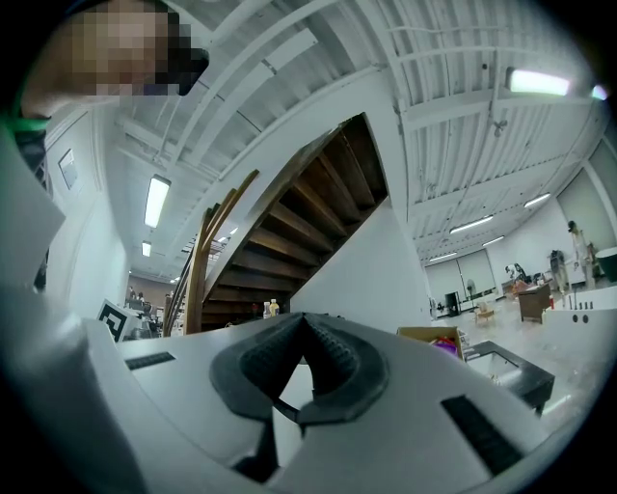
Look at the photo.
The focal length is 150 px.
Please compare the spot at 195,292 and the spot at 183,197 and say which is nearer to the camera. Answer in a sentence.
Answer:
Depth-wise, of the spot at 195,292 and the spot at 183,197, the nearer is the spot at 195,292.
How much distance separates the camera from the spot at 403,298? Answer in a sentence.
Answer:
The spot at 403,298 sits 1.50 m from the camera.
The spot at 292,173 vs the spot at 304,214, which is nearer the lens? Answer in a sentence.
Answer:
Comparing the spot at 292,173 and the spot at 304,214, the smaller distance from the camera belongs to the spot at 292,173.
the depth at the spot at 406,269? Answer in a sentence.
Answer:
The range from the camera to the spot at 406,269 is 1.58 m.
